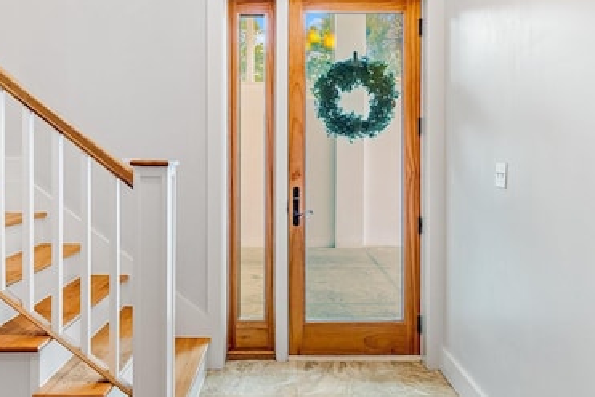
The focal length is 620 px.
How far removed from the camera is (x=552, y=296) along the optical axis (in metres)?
2.16

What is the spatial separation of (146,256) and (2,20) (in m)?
2.02

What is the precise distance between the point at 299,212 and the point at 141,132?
1.02 meters

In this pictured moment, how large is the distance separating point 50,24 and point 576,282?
9.74 feet

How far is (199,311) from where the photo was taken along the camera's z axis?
357 centimetres

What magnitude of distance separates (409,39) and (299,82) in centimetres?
70

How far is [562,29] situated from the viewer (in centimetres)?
203

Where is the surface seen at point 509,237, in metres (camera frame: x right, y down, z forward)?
(0.86, 0.16, 2.54)

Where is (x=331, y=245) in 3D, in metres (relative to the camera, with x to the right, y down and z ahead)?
(0.20, 0.28, 3.72)

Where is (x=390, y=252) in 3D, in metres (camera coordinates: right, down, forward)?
(0.56, 0.32, 3.75)

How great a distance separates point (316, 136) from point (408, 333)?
1.29 m

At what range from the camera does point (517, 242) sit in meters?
2.46

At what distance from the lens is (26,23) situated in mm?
3428

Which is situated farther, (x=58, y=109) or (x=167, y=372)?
(x=58, y=109)

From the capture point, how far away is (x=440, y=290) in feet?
11.7

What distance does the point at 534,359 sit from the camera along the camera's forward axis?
2316mm

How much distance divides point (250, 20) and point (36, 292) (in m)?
1.92

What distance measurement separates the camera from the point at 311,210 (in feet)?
12.2

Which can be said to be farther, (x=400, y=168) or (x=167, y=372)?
(x=400, y=168)

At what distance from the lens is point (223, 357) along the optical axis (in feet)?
11.7
